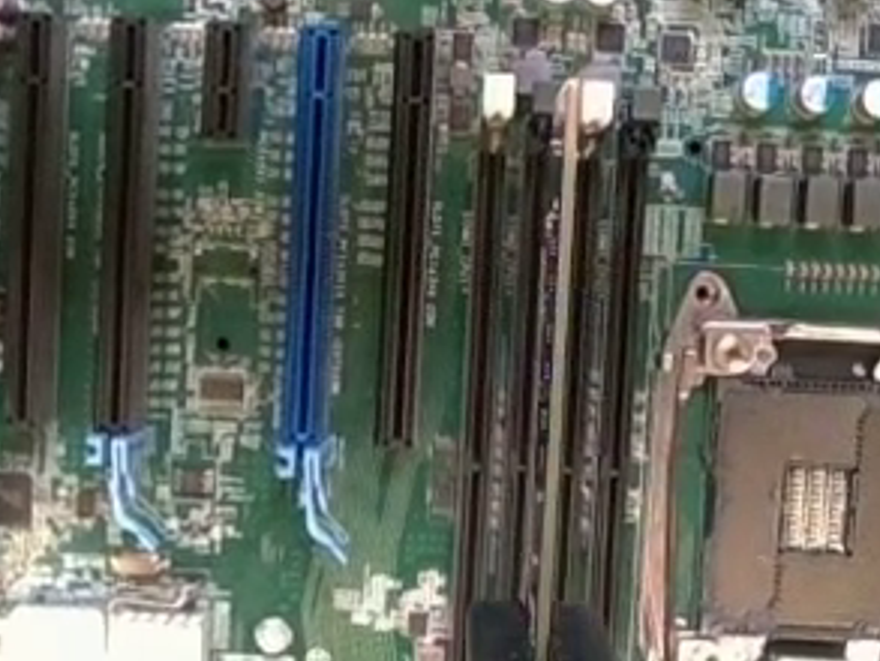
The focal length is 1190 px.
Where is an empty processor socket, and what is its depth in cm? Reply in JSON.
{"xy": [818, 503], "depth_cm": 26.5}
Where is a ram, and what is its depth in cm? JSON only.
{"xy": [557, 347], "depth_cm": 25.7}
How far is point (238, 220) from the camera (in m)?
0.261
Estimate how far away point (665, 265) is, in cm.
26.3
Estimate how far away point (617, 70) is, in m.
0.256
